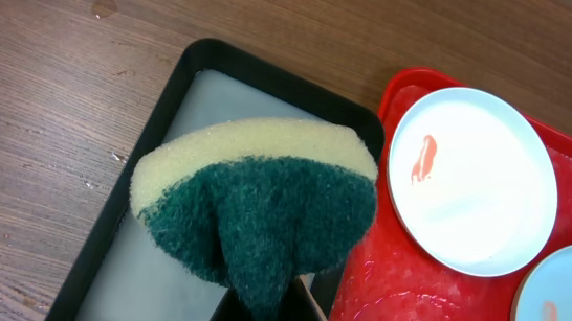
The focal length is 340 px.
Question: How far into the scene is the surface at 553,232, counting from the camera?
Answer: roughly 0.366 meters

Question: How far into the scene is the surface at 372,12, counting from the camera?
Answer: roughly 0.382 meters

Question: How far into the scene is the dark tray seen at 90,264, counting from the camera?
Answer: roughly 0.240 meters

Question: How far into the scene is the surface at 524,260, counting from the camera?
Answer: roughly 0.337 meters

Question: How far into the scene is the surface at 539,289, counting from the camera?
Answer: roughly 0.345 meters

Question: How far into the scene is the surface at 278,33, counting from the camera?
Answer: roughly 0.349 meters

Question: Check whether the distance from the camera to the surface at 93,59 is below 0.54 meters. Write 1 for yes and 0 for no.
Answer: 1

